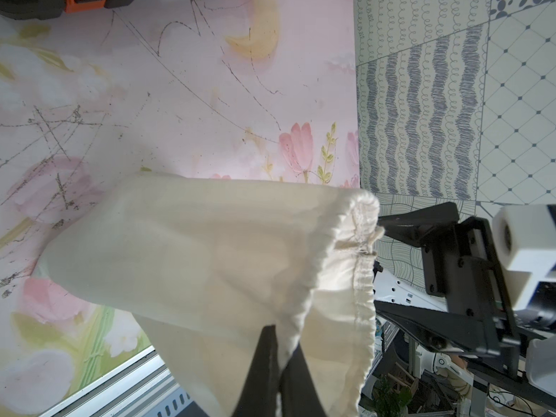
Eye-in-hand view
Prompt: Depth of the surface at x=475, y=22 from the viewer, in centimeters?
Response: The depth of the surface at x=475, y=22 is 49.5cm.

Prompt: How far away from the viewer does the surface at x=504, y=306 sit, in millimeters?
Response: The surface at x=504, y=306 is at a depth of 190mm.

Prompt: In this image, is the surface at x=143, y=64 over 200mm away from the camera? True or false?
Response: true

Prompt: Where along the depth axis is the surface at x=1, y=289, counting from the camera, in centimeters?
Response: From the viewpoint of this photo, the surface at x=1, y=289 is 23.9cm away.

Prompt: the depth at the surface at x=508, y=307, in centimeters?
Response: The z-distance from the camera to the surface at x=508, y=307 is 18.9cm.

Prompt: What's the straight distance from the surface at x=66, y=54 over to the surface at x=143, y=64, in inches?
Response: distance from the surface at x=66, y=54 to the surface at x=143, y=64 is roughly 3.0in

